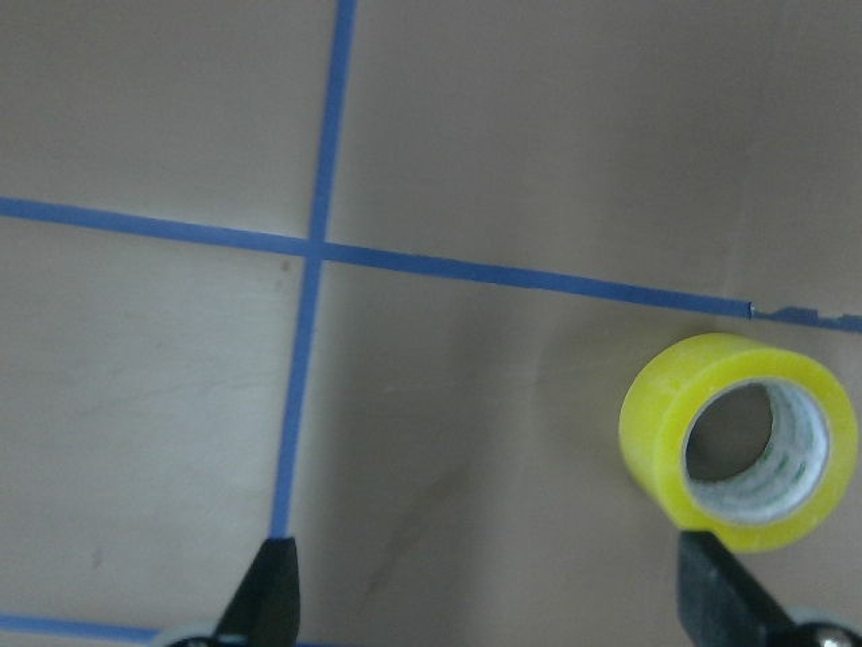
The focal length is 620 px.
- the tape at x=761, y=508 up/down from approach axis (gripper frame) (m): down 0.066
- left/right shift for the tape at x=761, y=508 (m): right 0.173
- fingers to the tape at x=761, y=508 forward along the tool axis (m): 0.186
